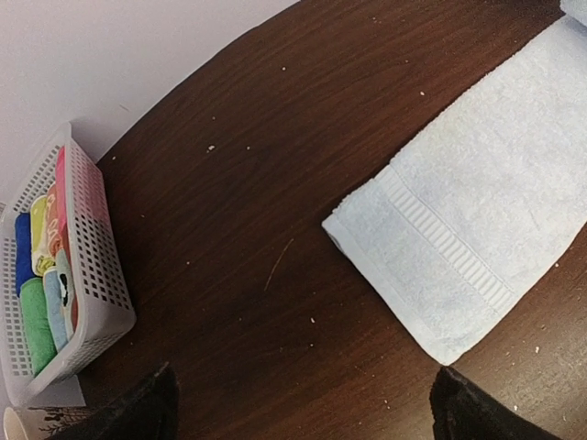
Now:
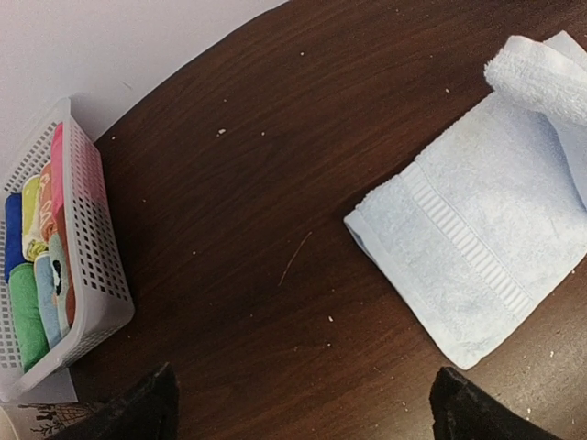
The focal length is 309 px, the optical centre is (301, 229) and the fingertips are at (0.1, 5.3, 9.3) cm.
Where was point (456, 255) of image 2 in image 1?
[433, 252]
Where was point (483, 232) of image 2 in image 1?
[460, 228]
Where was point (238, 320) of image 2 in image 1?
[228, 324]
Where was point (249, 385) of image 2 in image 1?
[239, 386]
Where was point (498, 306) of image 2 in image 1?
[478, 301]
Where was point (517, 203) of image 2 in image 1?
[494, 197]
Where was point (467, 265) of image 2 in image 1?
[444, 262]
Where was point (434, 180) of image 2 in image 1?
[409, 181]
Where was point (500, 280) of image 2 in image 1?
[479, 275]
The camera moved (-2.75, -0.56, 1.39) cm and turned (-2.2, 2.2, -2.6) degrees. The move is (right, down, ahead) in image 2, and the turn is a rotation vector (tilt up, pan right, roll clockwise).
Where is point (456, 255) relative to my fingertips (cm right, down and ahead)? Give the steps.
In image 1: (433, 252)
Lens distortion: too large to triangulate
Depth ~ 22.4 cm
Right of the camera ~ 12.3 cm
Down from the camera ~ 2.0 cm
From the fingertips = (right, down, depth) - fingertips = (12.3, 2.0, 22.4) - (0.1, 5.3, 9.3) = (12.2, -3.3, 13.1) cm
Between the fingers? no
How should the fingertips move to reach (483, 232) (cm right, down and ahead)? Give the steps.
In image 1: (460, 228)
Lens distortion: too large to triangulate
Depth ~ 22.2 cm
Right of the camera ~ 14.9 cm
Down from the camera ~ 0.2 cm
From the fingertips = (right, down, depth) - fingertips = (14.9, 0.2, 22.2) - (0.1, 5.3, 9.3) = (14.8, -5.1, 12.9) cm
Between the fingers? no
